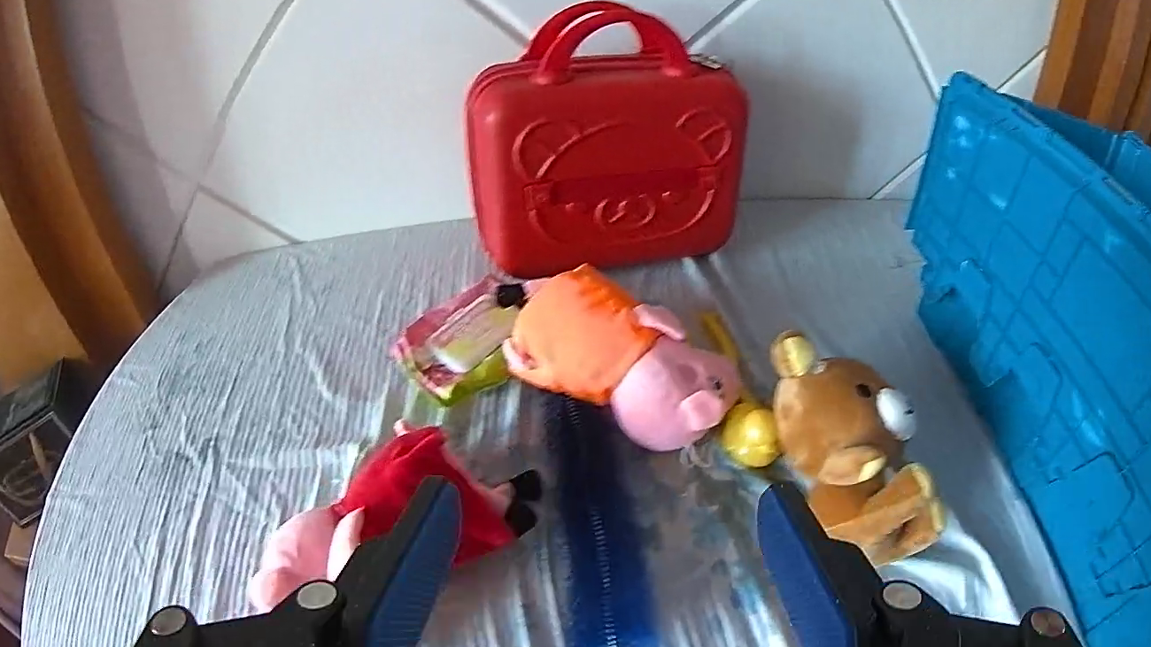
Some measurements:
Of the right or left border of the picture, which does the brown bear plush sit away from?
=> Left
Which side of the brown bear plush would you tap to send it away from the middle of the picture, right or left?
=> Left
